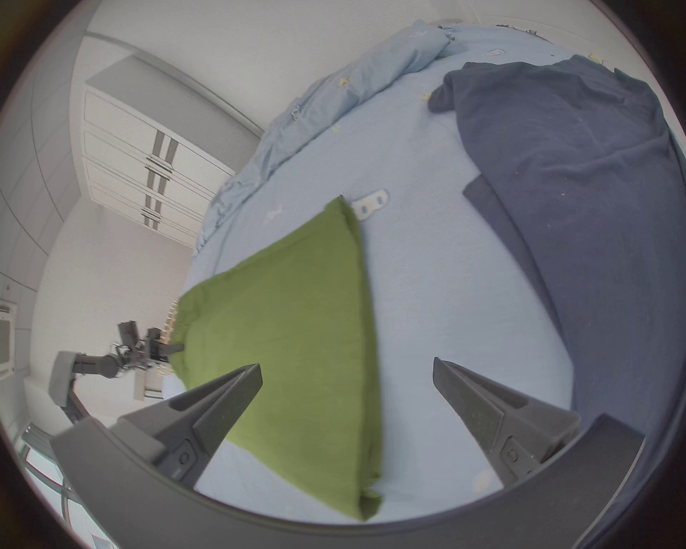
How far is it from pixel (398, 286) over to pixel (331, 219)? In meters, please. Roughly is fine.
0.11 m

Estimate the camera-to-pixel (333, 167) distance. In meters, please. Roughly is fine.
0.27 m

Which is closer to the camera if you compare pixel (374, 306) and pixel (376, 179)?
pixel (374, 306)

